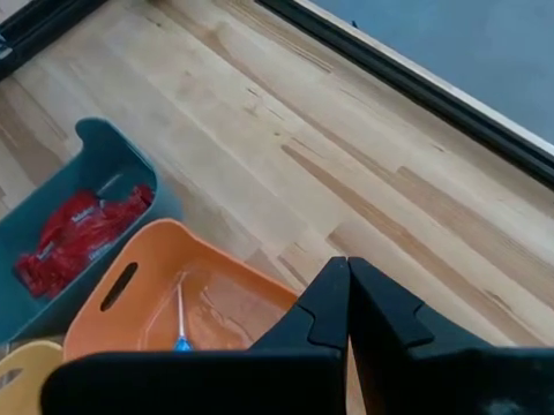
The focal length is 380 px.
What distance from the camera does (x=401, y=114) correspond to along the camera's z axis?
40.6cm

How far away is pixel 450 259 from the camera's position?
33.8 centimetres

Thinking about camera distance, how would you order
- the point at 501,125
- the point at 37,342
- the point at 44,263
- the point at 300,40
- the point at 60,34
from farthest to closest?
the point at 60,34
the point at 300,40
the point at 44,263
the point at 501,125
the point at 37,342

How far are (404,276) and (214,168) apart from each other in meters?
0.238

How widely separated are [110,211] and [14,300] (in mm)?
125

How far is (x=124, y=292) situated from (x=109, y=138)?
171 mm

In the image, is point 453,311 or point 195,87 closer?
point 453,311

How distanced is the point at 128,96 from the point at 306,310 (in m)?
0.509

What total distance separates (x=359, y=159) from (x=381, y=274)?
1.059 feet

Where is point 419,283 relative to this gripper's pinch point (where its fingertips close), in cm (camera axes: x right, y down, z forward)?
(11.0, 5.2, 22.9)

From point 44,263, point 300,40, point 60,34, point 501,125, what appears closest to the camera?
point 501,125

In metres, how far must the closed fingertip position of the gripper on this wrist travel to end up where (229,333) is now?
0.279

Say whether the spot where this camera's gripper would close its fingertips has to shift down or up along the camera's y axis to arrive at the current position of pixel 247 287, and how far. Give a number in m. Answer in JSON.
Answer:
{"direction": "down", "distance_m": 0.058}

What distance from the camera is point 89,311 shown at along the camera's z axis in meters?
0.319

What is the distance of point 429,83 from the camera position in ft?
1.299

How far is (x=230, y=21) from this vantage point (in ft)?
1.714

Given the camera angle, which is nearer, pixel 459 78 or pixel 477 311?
pixel 477 311

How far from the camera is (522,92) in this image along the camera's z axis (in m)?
1.310

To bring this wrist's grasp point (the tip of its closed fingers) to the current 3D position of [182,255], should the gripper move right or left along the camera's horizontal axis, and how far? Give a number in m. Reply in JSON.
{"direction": "left", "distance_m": 0.110}

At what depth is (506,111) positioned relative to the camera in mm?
1293

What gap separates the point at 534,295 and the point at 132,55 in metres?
0.562

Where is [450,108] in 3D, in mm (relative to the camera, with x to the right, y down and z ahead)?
(185, -105, 383)

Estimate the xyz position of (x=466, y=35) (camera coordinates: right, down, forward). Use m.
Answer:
(0.778, -0.709, 1.463)

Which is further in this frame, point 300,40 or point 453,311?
point 300,40

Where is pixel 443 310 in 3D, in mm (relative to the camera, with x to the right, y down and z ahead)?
(150, 93, 323)

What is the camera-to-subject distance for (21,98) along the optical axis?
1.817 ft

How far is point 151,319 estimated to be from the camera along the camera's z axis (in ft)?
1.231
